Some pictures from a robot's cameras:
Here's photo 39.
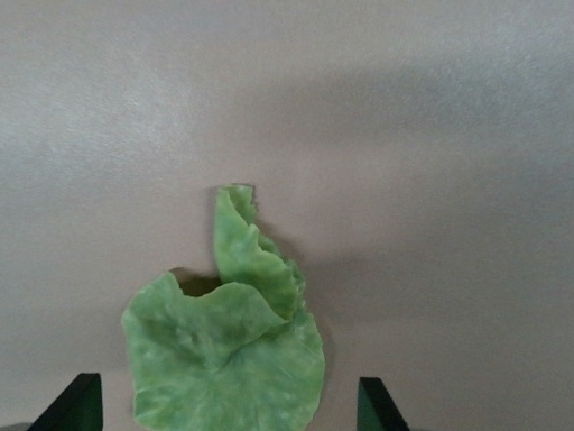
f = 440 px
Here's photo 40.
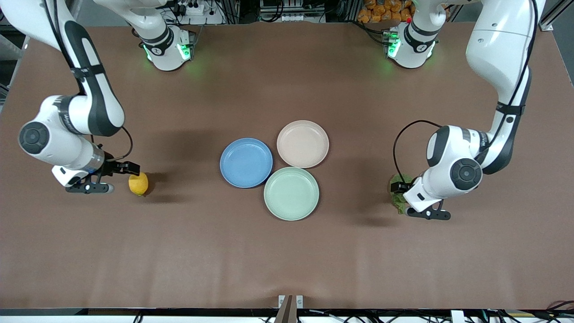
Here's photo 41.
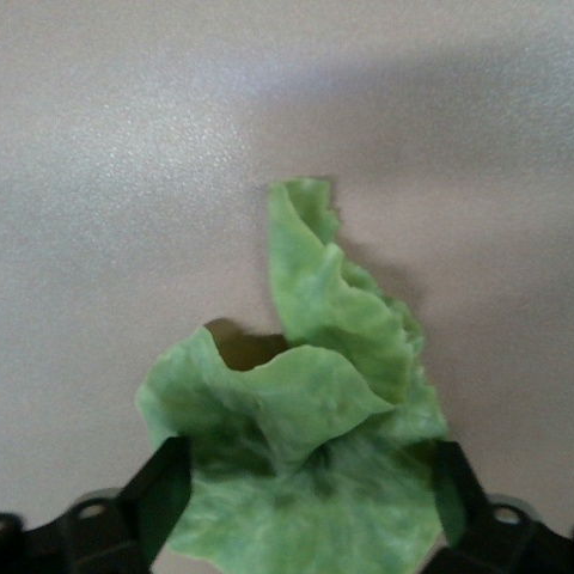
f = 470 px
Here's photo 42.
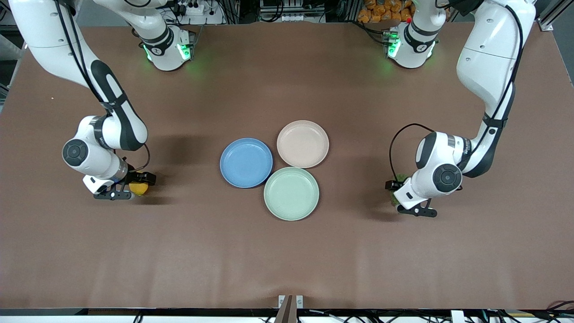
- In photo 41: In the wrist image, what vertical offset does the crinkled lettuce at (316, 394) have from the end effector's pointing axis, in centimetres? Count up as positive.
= 3.9
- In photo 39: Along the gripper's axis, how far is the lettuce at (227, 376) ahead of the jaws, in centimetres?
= 6.4
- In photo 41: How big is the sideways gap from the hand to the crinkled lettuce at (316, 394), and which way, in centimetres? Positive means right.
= 0.4
